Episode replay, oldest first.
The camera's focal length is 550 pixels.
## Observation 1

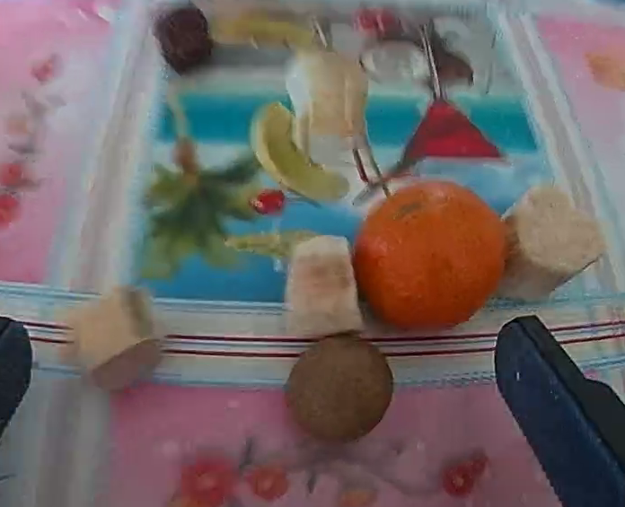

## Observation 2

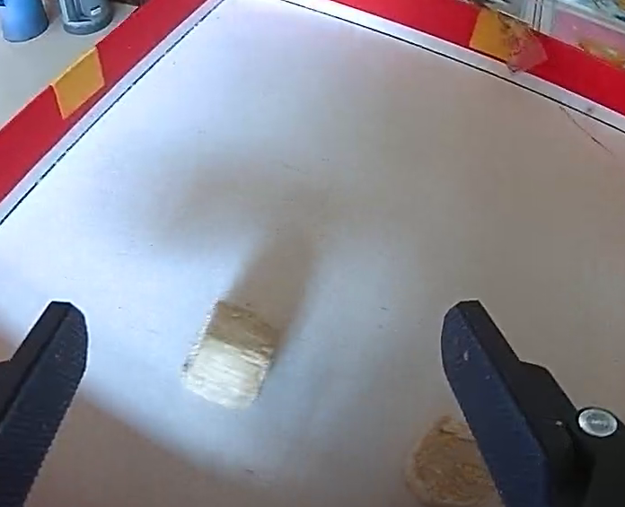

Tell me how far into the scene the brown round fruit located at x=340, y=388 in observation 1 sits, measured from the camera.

0.110 meters

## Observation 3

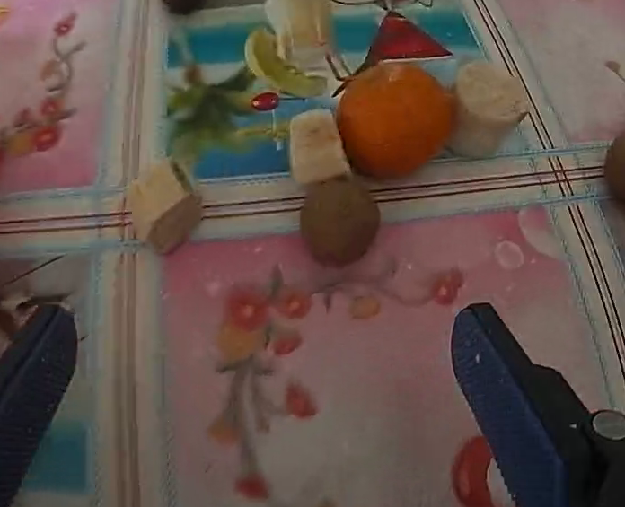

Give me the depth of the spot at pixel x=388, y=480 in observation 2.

0.139 meters

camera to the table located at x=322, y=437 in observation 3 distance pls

0.138 meters

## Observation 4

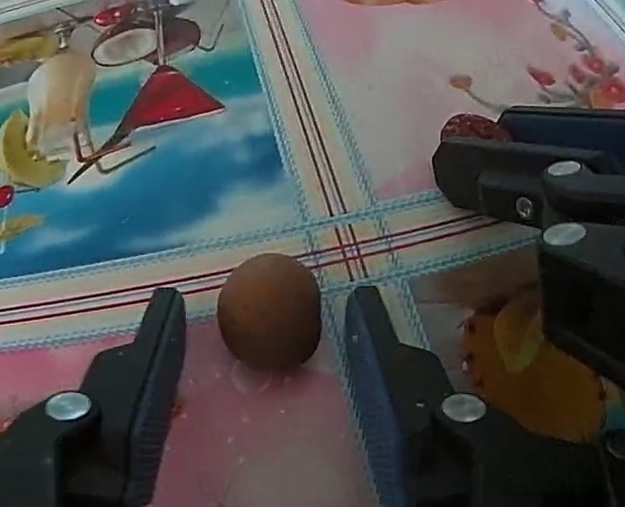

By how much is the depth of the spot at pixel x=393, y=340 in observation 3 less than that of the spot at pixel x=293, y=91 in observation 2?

0.066 meters

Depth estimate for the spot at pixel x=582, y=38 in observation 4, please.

0.188 meters

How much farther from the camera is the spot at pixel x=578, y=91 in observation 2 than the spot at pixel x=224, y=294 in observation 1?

0.099 meters

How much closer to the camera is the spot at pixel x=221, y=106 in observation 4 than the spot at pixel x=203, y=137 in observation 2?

0.028 meters

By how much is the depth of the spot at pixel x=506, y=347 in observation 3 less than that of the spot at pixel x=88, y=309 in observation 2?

0.058 meters

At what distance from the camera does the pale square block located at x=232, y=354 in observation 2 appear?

0.143 meters

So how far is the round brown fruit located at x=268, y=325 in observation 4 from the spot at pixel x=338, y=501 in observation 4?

0.042 meters

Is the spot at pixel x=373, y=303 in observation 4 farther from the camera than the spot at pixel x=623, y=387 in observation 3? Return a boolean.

false

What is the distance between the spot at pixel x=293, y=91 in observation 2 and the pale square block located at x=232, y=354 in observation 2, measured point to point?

0.119 meters

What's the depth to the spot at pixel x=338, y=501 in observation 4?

0.112 meters

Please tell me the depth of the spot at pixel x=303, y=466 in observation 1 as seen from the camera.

0.117 meters

